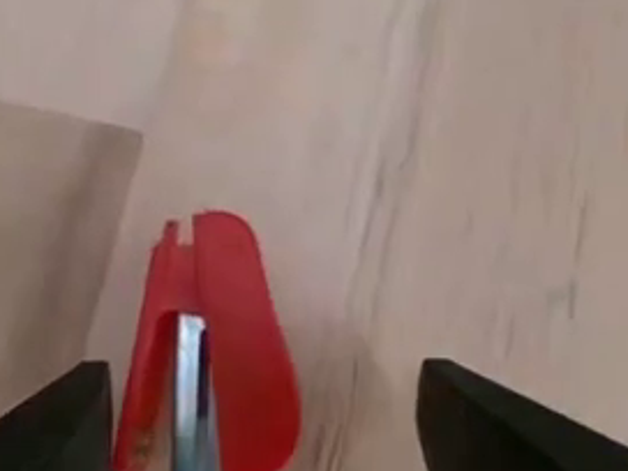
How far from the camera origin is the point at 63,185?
0.126 metres

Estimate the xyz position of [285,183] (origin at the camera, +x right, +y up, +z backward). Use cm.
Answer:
(-0.5, 0.9, -12.8)

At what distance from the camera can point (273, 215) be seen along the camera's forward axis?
0.126 metres

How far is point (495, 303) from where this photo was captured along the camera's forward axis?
12.5 cm

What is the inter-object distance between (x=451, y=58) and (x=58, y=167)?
0.070 meters

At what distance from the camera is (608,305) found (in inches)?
4.95

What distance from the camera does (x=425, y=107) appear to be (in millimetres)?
132

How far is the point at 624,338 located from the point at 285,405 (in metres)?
0.057

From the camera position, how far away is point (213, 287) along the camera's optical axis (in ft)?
0.333

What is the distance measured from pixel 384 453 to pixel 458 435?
26 mm

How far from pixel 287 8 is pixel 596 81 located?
0.054m

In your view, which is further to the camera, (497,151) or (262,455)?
(497,151)

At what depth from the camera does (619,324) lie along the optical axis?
0.411 ft

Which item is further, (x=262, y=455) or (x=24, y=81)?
(x=24, y=81)

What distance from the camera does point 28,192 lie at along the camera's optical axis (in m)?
0.125

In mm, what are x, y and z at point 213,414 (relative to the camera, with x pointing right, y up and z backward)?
(-14, -24, -98)

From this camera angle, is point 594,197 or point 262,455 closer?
point 262,455
